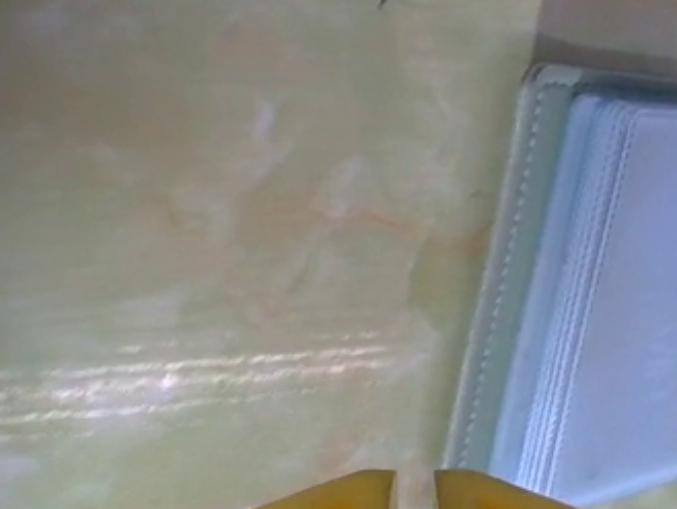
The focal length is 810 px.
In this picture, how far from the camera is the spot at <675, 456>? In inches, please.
about 8.1 in

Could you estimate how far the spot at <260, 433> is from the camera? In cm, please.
about 15.7 cm

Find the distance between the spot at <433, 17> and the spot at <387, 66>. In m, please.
about 0.012 m

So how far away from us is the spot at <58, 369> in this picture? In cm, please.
about 13.5 cm

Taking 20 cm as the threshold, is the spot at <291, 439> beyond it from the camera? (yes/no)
no

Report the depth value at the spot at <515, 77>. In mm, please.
about 155 mm

